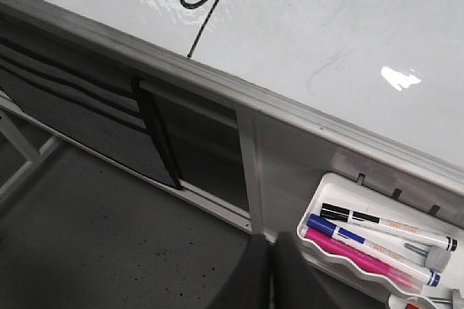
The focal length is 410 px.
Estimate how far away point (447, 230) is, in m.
0.428
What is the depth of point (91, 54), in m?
0.511
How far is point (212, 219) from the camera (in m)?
1.168
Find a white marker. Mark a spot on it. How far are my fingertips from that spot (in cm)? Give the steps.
Where the fingertips would meet: at (275, 262), depth ~ 11.7 cm
White marker: at (332, 212), depth ~ 44.8 cm
Forward = object depth - fingertip depth = 44.8 - 11.7 = 33.1 cm
Right of the fingertips ~ 6.4 cm
Down from the fingertips ~ 3.5 cm
Total distance = sqrt(forward**2 + right**2 + down**2) = sqrt(33.1**2 + 6.4**2 + 3.5**2) = 33.9 cm
